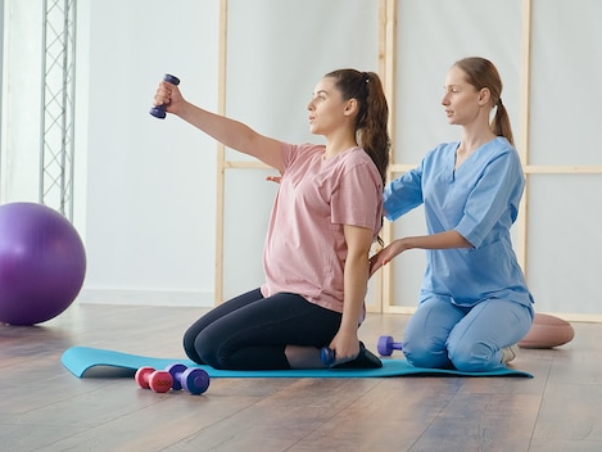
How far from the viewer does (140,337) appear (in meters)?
4.41

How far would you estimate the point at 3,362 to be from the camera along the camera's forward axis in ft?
11.4

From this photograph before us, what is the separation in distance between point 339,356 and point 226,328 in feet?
1.19

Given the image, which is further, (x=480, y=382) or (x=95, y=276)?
(x=95, y=276)

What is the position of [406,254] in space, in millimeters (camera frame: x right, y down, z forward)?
(598, 164, 6008)

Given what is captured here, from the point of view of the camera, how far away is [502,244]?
139 inches

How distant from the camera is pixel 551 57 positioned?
19.2 feet

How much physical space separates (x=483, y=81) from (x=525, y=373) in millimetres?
971

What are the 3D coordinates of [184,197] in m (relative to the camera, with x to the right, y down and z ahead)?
(-0.70, -0.17, 6.27)

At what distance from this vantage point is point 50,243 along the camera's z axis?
462 cm

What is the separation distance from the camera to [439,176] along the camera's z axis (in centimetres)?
361

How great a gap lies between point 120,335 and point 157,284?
6.08ft

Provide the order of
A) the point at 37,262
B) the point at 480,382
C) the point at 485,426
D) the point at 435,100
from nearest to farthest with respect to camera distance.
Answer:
the point at 485,426, the point at 480,382, the point at 37,262, the point at 435,100

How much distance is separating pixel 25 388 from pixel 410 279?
338 centimetres

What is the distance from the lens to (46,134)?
293 inches

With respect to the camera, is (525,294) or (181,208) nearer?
(525,294)

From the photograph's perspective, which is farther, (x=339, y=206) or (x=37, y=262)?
(x=37, y=262)

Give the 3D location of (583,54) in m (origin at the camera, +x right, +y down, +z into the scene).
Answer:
(1.54, -0.94, 5.80)

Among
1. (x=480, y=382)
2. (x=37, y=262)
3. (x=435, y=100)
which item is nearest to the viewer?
(x=480, y=382)

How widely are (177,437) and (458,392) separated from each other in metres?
1.04

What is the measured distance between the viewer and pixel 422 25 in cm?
602

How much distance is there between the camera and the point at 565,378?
3396mm

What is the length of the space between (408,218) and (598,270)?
1.07 metres
